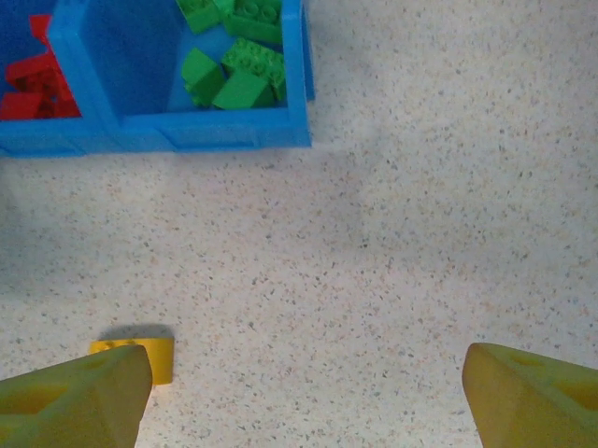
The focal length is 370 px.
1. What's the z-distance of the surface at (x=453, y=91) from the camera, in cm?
30.7
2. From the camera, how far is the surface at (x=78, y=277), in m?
0.298
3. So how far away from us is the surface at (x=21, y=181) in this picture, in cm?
33.7
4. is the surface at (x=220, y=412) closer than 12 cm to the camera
nope
